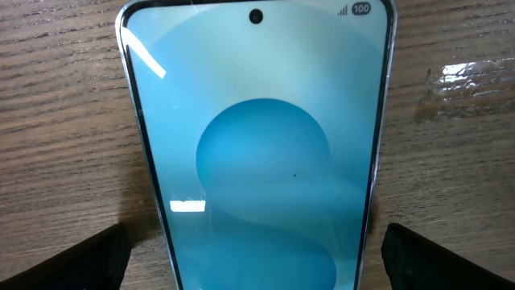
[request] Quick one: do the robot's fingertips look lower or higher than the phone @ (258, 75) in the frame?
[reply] lower
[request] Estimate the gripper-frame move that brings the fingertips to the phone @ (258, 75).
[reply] 0.1 cm to the right, 5.7 cm up, 0.6 cm forward
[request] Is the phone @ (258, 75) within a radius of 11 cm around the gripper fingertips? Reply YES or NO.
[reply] YES
